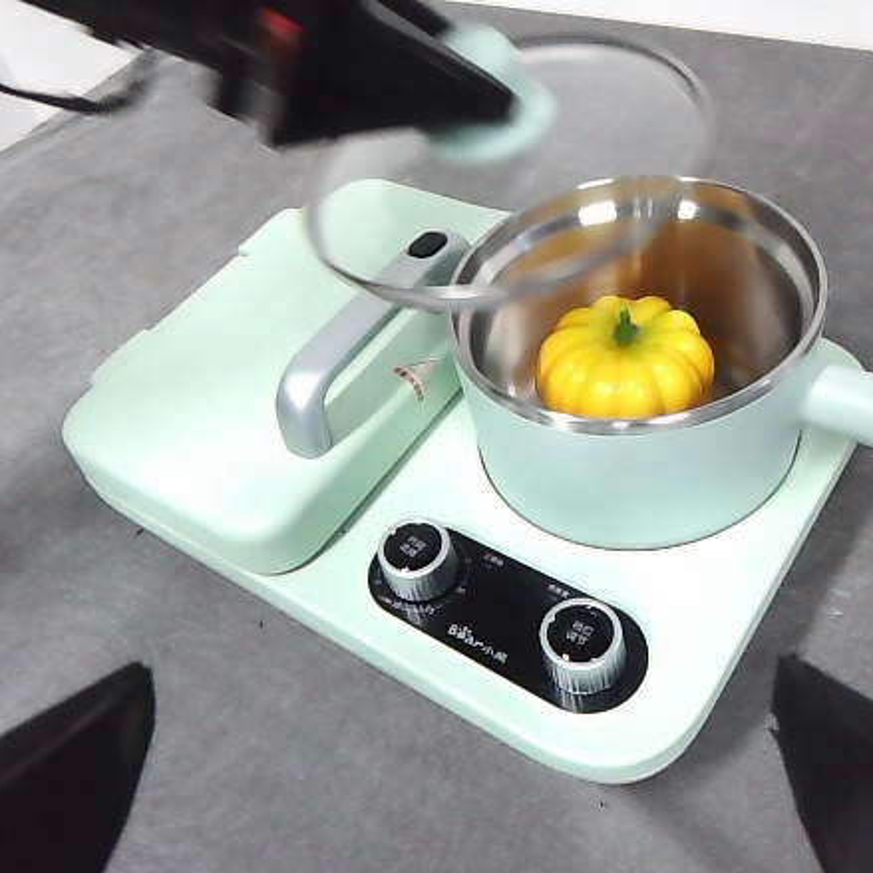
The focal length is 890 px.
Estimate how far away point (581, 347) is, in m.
0.409
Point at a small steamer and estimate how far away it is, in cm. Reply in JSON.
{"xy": [665, 478], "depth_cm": 35.5}
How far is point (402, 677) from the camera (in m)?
0.393
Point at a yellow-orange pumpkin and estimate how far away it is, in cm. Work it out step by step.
Position in the image: (625, 354)
Edge pixels: (537, 356), (712, 356)
Apparent size = 712 - 537 = 175 px
True size: about 7.9 cm
Distance = focal length * true size / apparent size = 890 * 7.9 / 175 = 40.2 cm
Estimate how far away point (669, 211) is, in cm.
39.4
